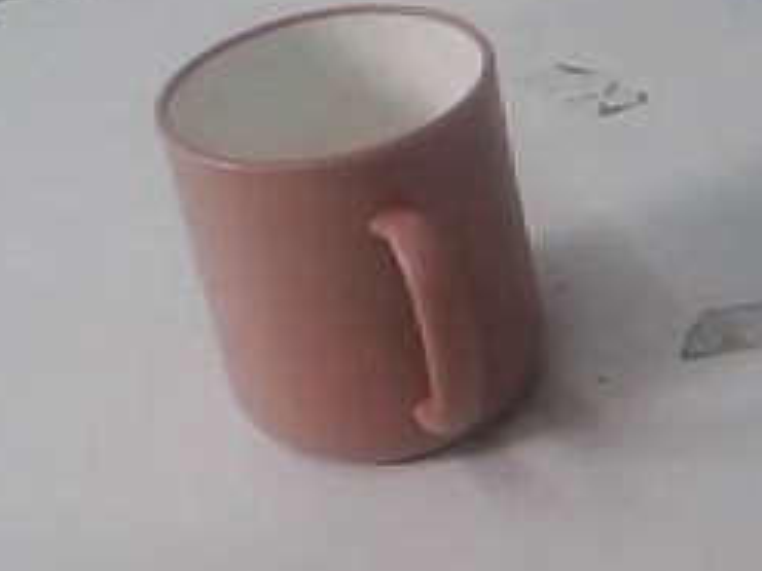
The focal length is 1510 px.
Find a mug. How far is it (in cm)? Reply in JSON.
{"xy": [353, 236], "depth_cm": 33.5}
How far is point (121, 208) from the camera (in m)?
0.508
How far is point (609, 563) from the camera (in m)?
0.343
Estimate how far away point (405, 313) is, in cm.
34.8
